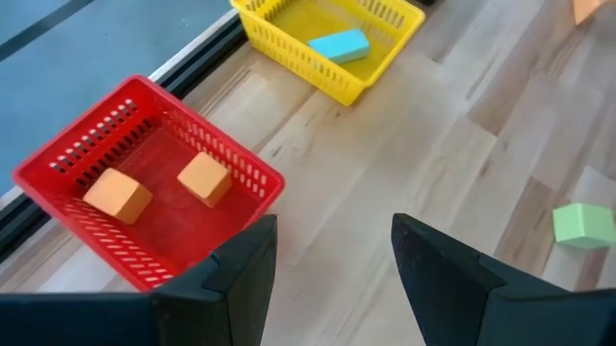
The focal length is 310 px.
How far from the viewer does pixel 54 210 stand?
20.1cm

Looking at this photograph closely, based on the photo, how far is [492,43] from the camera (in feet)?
1.215

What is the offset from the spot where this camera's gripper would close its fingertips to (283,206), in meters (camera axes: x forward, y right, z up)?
(0.163, -0.033, -0.008)

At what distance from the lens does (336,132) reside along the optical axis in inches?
12.01

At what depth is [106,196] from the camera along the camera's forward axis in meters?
0.233

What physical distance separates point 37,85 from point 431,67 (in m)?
1.515

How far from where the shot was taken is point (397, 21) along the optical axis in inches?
12.28

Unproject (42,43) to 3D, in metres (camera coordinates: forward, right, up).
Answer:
(1.291, -1.119, 0.553)

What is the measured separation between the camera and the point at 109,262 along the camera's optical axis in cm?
19.3

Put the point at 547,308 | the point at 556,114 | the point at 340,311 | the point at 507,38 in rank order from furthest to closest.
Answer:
the point at 507,38, the point at 556,114, the point at 340,311, the point at 547,308

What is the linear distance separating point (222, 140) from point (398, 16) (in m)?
0.216

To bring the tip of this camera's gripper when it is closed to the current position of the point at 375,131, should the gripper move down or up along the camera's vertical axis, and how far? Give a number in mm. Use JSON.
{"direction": "up", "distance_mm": 63}

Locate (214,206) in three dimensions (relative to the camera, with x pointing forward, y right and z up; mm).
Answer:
(264, -81, -26)

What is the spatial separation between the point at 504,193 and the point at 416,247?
26.3cm

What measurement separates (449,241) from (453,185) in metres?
0.236

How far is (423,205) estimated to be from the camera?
0.934 ft

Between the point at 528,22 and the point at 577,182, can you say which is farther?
the point at 528,22

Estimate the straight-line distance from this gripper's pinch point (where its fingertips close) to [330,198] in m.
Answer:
0.170

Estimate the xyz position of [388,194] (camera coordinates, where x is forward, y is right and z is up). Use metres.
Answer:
(0.286, 0.072, -0.017)

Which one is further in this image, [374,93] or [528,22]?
[528,22]

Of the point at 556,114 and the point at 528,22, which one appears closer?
the point at 556,114

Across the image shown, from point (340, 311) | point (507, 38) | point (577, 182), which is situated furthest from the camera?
point (507, 38)

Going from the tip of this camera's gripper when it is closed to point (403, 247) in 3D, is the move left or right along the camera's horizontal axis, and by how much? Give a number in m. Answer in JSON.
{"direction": "right", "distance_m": 0.019}

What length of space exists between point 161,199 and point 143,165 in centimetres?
3.6

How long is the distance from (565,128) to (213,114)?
371mm

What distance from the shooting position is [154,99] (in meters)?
0.257

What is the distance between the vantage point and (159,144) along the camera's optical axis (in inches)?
11.11
